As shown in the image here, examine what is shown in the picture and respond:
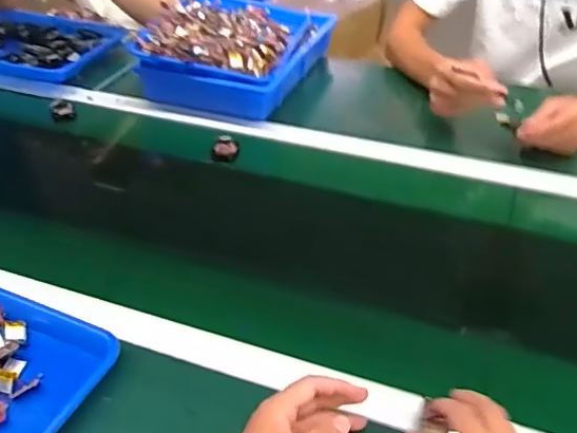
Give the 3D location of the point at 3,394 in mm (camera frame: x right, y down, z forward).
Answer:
(-265, 165, 528)

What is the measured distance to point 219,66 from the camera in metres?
0.933

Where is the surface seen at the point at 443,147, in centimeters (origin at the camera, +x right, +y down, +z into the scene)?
(25.7, -11.2, 102.7)

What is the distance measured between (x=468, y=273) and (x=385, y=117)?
45.4 centimetres

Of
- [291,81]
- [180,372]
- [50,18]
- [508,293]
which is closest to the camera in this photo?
[180,372]

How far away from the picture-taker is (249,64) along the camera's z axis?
0.933 metres

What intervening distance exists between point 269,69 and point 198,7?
0.775 ft

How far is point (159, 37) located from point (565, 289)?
3.085 ft

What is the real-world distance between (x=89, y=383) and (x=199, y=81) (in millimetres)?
549

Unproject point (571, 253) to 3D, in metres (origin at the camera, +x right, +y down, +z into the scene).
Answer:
(0.570, 0.079, 1.237)

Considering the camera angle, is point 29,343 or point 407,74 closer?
point 29,343

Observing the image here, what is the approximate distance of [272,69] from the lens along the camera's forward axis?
0.943m

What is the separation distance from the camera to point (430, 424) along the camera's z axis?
50.5 cm

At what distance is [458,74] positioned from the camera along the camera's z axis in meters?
0.856

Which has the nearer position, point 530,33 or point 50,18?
point 530,33

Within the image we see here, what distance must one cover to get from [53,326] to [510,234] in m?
0.967

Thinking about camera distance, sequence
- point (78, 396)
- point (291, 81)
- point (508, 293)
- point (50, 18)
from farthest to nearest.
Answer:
point (508, 293) → point (50, 18) → point (291, 81) → point (78, 396)

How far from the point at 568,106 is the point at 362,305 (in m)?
0.686

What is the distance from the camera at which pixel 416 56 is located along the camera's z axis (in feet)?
3.485

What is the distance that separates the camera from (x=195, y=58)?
935mm

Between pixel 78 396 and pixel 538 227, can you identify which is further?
pixel 538 227

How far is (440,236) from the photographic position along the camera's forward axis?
51.89 inches

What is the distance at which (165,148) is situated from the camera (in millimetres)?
1190
